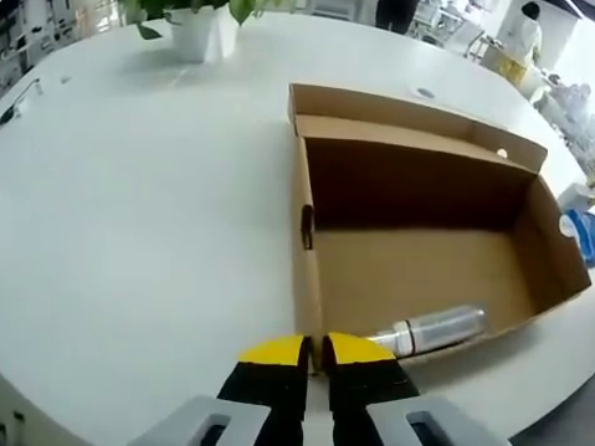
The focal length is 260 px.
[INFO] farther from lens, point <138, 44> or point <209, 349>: Point <138, 44>
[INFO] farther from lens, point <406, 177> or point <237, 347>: Point <406, 177>
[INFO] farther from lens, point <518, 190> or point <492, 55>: Point <492, 55>
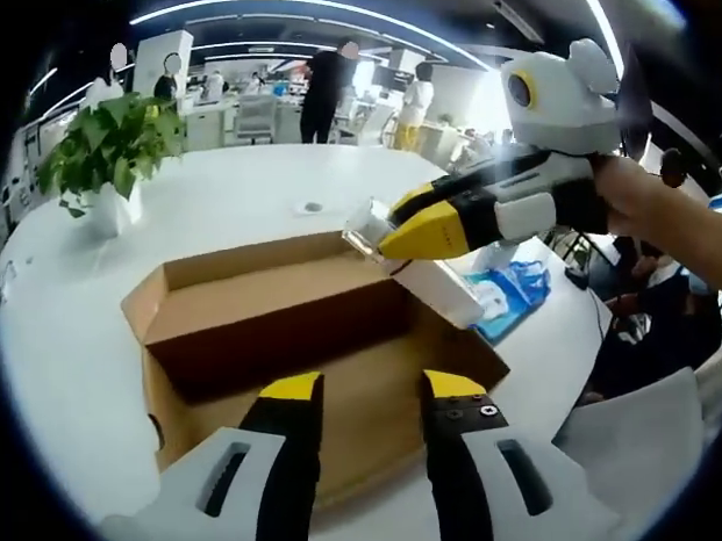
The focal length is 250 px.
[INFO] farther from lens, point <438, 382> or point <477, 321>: Point <477, 321>
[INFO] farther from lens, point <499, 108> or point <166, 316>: Point <499, 108>
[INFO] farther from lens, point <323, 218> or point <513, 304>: Point <323, 218>
